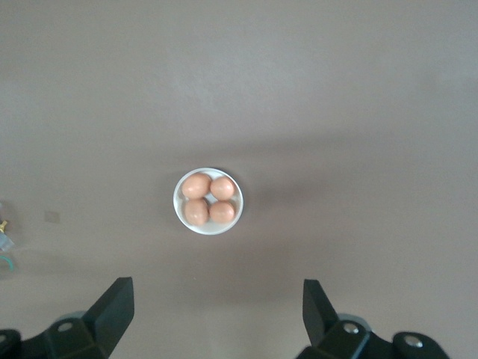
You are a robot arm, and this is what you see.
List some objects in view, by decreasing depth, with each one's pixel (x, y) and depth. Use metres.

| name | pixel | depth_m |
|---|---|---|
| white bowl | [210, 228] | 0.516 |
| brown egg | [220, 212] | 0.501 |
| brown egg | [195, 211] | 0.501 |
| brown egg | [196, 186] | 0.488 |
| brown egg | [222, 188] | 0.488 |

